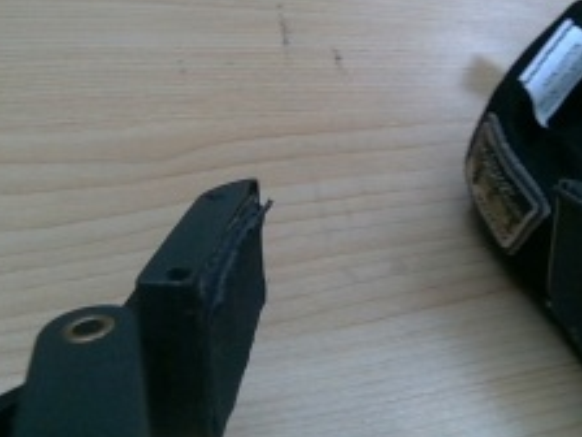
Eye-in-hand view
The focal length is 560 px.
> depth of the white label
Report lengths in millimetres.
152mm
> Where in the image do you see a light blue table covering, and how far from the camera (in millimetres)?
I can't see the light blue table covering here.
